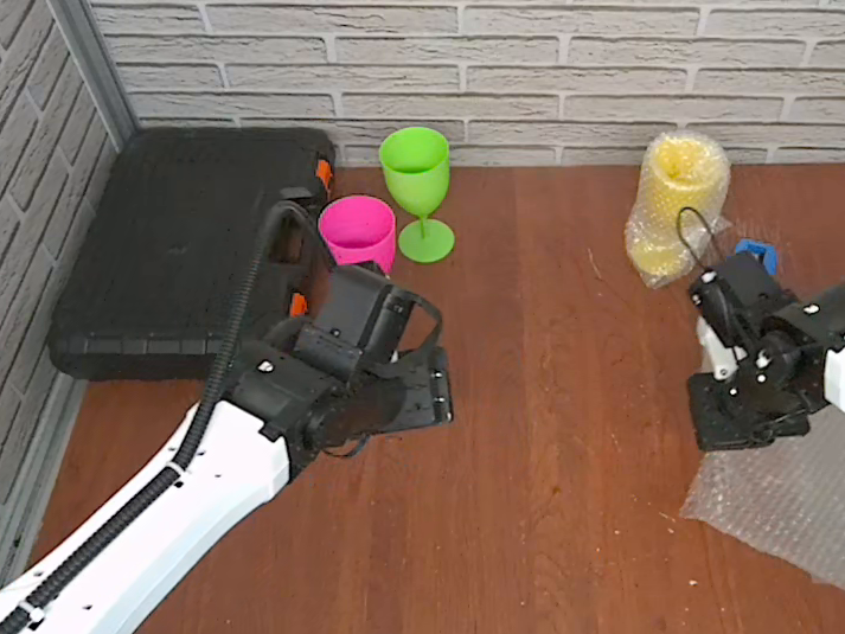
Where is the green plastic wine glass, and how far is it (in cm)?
(417, 161), 104.3 cm
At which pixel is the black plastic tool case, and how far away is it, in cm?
(196, 255), 103.9 cm
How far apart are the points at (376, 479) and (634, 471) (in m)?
0.283
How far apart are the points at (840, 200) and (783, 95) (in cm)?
17.4
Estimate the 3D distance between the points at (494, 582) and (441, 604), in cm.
5.8
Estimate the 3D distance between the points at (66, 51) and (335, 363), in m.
0.707
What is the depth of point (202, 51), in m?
1.118
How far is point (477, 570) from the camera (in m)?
0.875
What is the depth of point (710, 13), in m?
1.077
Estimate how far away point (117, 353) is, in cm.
95.2
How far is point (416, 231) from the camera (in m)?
1.138
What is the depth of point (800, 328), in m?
0.609
